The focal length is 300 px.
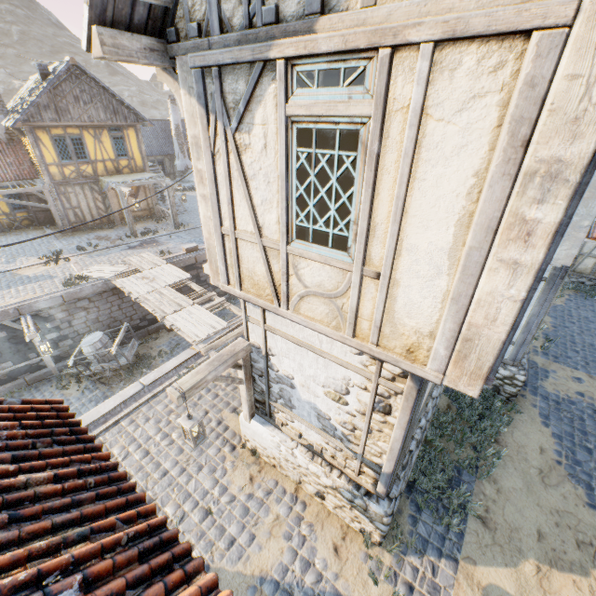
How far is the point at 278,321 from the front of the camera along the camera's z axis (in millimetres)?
4691

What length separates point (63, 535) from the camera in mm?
2328

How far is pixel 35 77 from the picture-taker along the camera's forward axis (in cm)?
2212

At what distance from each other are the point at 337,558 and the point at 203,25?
7.79 metres

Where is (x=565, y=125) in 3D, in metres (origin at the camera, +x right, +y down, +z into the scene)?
(1.69, -1.09, 1.88)

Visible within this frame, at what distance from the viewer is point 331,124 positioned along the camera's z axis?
108 inches

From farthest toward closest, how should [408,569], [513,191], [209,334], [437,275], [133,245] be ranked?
[133,245] > [209,334] > [408,569] > [437,275] > [513,191]

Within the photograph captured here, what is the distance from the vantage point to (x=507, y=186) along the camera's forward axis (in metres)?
2.14

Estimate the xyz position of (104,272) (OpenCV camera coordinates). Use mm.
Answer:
(-8901, -1180, 13727)

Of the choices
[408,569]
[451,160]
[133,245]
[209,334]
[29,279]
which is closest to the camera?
[451,160]

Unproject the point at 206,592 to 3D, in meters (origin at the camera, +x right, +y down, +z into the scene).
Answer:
(-0.75, 2.40, 2.43)

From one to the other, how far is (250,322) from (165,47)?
385cm

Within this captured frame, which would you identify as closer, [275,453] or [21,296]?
[275,453]

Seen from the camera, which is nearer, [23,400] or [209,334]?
[23,400]

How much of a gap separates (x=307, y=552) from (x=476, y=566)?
283 cm

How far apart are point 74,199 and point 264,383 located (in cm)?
1984

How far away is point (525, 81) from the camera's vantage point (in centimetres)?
188

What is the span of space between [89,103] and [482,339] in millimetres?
22821

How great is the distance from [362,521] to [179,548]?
12.1ft

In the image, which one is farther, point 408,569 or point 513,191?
point 408,569

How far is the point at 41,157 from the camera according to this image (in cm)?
1666

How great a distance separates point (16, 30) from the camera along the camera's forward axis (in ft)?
262

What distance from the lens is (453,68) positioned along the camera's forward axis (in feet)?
6.83
